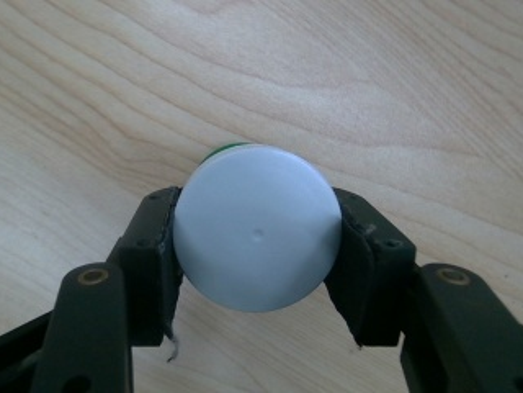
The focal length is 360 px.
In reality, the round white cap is 39 mm wide.
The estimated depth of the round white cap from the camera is 81 mm.
